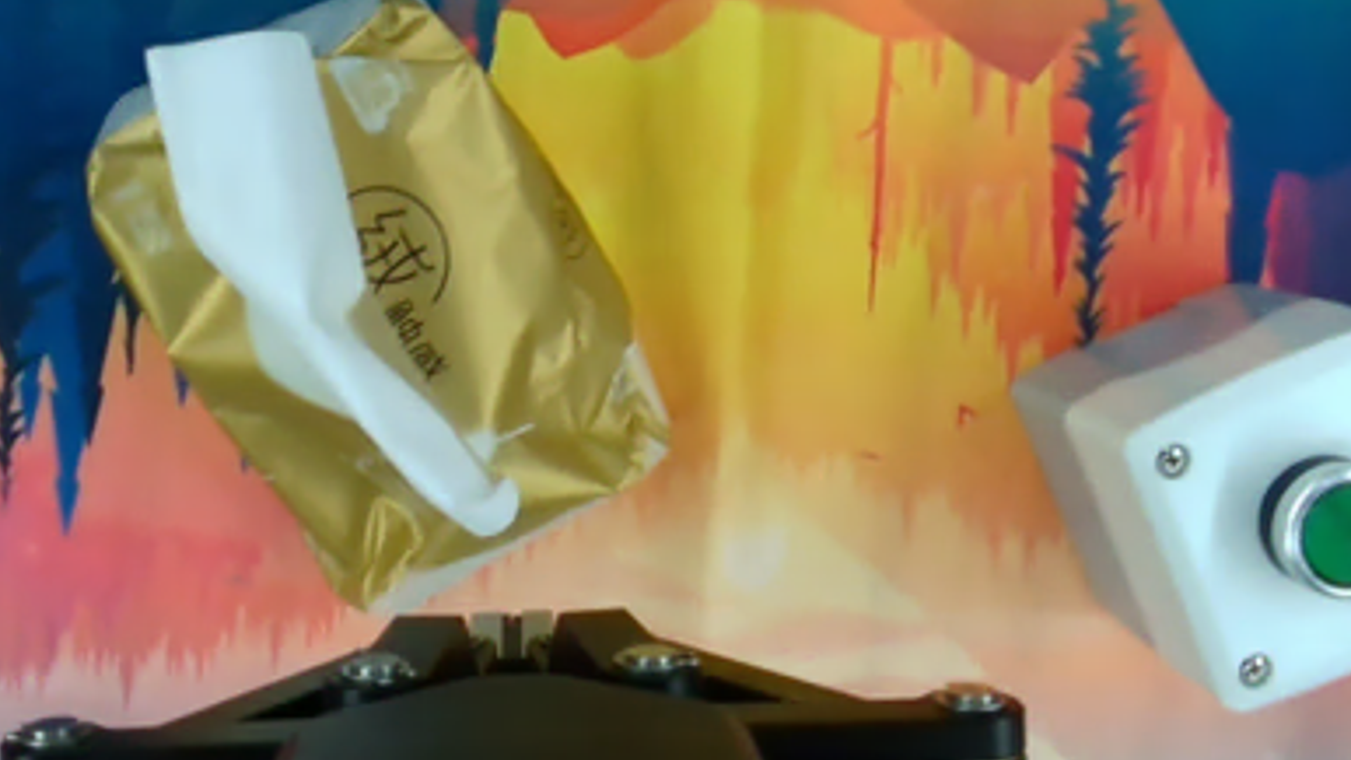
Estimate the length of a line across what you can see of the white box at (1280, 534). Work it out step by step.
Actual size ~ 9.6 cm
Edge pixels: (1186, 303), (1339, 676)
Size in the image = sqrt((1339 - 1186)**2 + (676 - 303)**2) = 403 px
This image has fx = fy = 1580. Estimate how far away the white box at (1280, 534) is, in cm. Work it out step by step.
Distance = focal length * actual size / size in the image = 1580 * 9.6 / 403 = 37.6 cm
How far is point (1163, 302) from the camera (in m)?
0.420
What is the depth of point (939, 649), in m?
0.425
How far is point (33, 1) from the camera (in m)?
0.396
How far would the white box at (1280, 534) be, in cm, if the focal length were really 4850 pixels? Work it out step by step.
Distance = focal length * actual size / size in the image = 4850 * 9.6 / 403 = 115.5 cm
